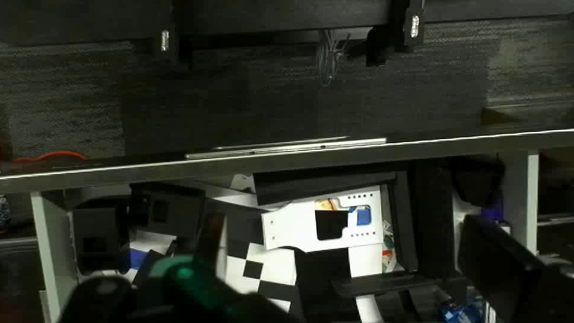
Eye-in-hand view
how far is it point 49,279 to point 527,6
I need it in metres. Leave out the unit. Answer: 0.566
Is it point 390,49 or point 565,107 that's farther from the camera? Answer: point 565,107
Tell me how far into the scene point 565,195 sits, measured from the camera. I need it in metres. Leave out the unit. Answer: 1.156
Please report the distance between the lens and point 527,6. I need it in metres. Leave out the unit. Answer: 0.470
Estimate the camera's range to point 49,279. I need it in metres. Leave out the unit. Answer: 0.433
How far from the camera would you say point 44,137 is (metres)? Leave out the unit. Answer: 1.150
